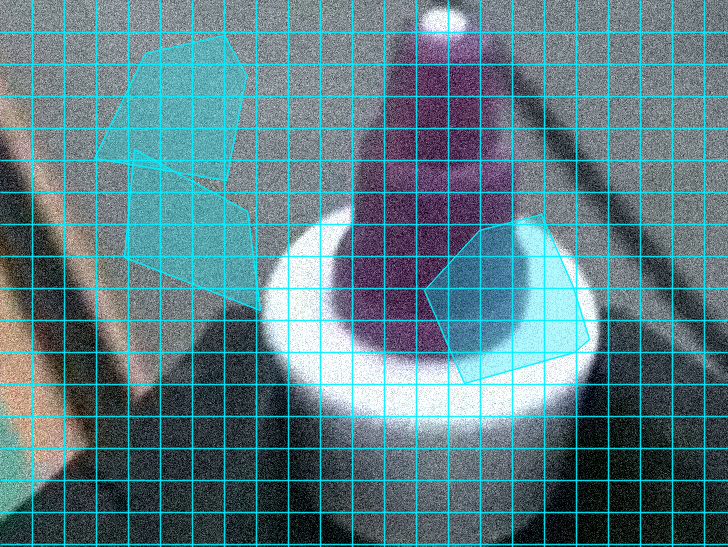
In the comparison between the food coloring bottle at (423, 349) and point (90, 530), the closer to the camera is point (90, 530).
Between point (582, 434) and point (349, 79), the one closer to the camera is point (582, 434).
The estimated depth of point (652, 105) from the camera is 86.8 inches.
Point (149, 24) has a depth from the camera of 71.4 inches.
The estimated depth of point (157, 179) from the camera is 65.0 inches.
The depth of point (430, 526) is 3.7 inches.
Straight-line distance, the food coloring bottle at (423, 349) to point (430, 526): 0.6 inches.
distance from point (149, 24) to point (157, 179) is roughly 12.0 inches
